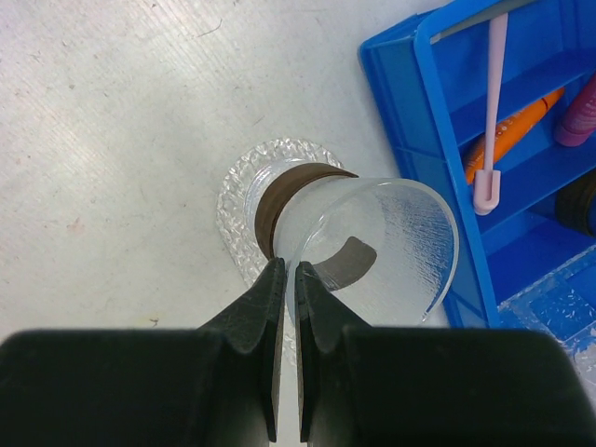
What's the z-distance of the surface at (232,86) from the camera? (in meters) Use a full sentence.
The depth of the surface at (232,86) is 0.261 meters.
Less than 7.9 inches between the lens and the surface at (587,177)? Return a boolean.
False
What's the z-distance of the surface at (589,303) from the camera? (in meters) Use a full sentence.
The surface at (589,303) sits 0.384 meters from the camera.
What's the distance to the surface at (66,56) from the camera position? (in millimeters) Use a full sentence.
The estimated depth of the surface at (66,56) from the camera is 227 millimeters.
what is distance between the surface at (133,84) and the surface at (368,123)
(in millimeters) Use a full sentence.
Between the surface at (133,84) and the surface at (368,123), the distance is 177 millimeters.
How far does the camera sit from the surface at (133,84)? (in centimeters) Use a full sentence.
The surface at (133,84) is at a depth of 24.3 centimeters.
